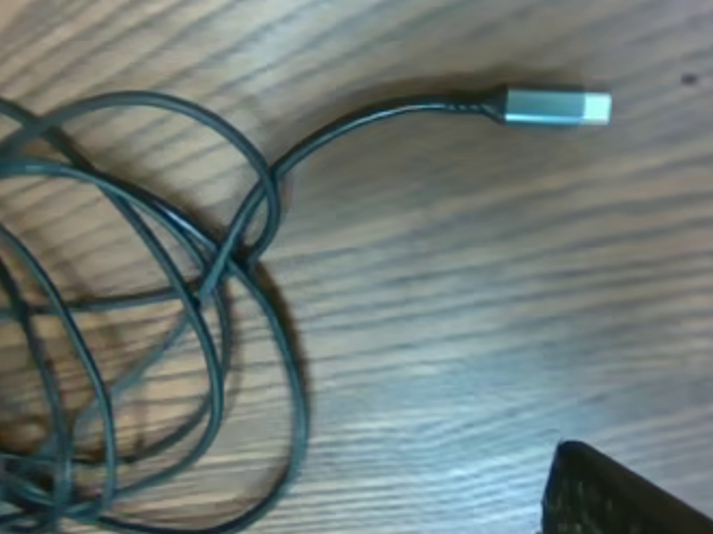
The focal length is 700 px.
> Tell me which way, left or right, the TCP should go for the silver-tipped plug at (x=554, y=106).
The answer is right.
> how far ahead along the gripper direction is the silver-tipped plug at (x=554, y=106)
116 mm from the fingertips.
